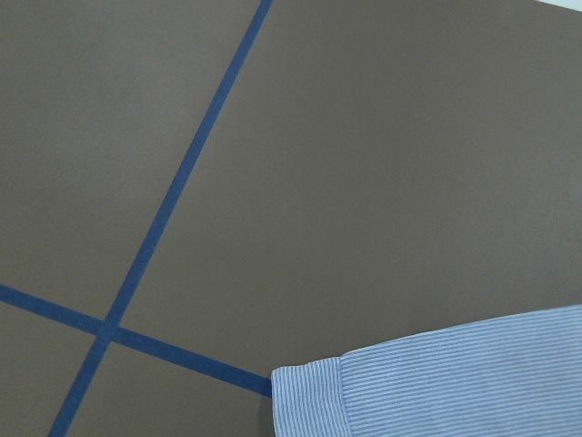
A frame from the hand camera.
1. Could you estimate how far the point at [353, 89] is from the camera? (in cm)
Estimated at 35 cm.
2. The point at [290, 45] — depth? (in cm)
Approximately 37 cm.
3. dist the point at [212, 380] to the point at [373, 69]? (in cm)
The distance is about 27 cm.
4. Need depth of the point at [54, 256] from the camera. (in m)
It's about 0.29 m away.
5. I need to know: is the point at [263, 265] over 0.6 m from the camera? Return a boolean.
false
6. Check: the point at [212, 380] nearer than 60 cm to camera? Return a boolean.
true
